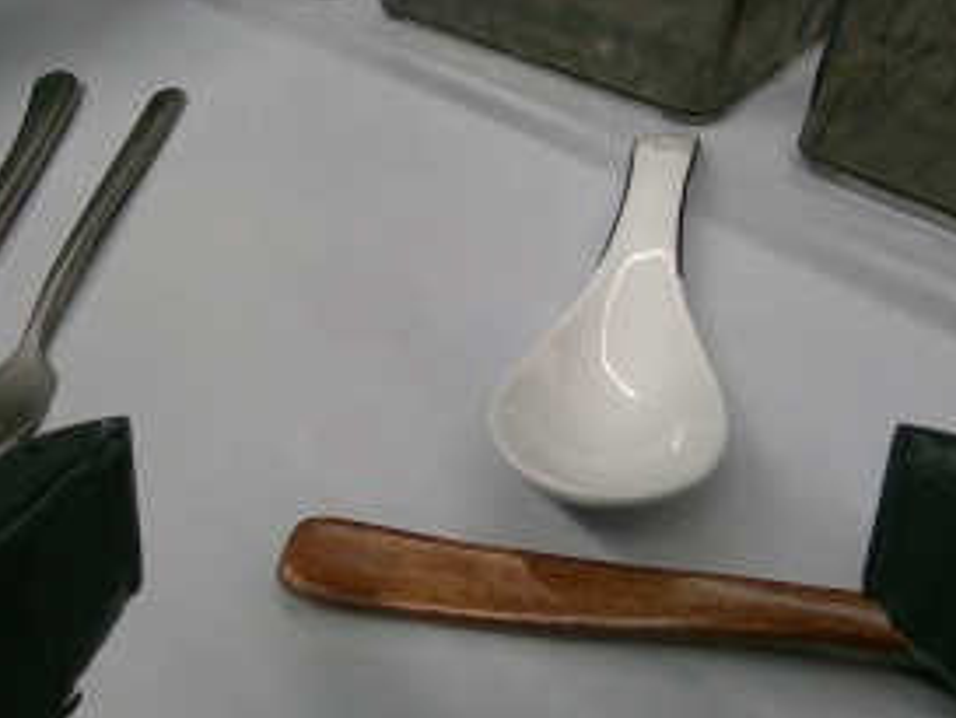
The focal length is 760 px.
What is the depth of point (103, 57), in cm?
31.0
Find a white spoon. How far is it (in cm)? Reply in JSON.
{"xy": [607, 408], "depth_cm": 14.5}
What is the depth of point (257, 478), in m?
0.161
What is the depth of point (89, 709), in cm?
13.3
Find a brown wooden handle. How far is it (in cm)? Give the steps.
Pixel: (355, 565)
Edge pixels: (588, 631), (598, 561)
Span in pixels = sqrt((598 - 588)^2 + (631 - 561)^2) = 71 px
Physical span: about 1.2 cm
Distance from the camera = focal length * physical span / span in pixels = 760 * 1.2 / 71 = 12.8 cm
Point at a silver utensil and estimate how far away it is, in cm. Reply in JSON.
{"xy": [5, 408], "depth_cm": 18.3}
